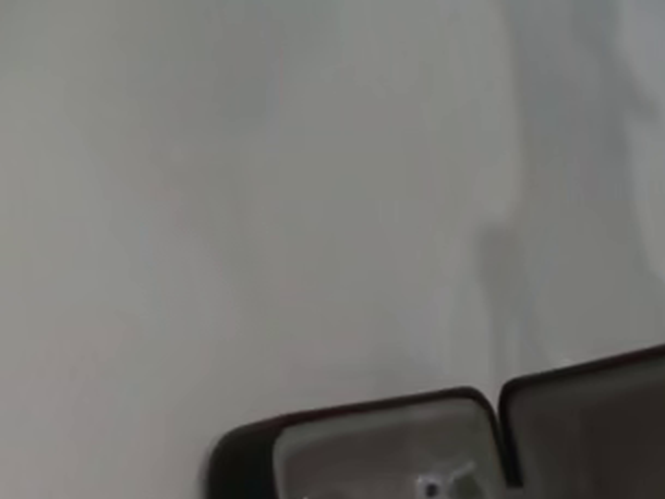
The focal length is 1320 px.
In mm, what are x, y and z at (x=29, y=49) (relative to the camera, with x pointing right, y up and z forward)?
(-51, 33, 217)

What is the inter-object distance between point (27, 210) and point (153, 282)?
2.8cm

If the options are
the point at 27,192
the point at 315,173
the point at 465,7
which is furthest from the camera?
the point at 465,7

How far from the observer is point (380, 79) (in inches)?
11.64

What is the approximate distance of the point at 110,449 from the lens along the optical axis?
21.2cm

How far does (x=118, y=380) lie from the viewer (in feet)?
0.710

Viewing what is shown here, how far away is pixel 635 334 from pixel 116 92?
183 mm

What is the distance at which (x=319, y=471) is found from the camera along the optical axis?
0.229 metres

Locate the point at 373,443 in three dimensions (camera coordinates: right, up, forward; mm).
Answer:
(7, -35, 238)

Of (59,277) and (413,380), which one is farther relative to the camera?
(413,380)

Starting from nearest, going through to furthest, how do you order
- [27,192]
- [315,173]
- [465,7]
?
1. [27,192]
2. [315,173]
3. [465,7]

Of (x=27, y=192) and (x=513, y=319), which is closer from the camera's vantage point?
(x=27, y=192)

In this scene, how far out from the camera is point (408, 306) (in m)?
0.284

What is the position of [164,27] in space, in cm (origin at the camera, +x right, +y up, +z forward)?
(-3.1, 4.2, 24.4)

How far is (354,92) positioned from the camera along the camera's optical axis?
287 millimetres

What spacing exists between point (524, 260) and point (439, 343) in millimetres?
46

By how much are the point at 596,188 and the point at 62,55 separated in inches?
7.27

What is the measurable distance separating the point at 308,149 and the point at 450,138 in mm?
54

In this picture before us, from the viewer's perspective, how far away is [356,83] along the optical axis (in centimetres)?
28.8

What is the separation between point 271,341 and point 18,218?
59 mm

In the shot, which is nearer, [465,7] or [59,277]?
[59,277]

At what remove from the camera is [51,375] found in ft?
0.676

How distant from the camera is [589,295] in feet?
1.134
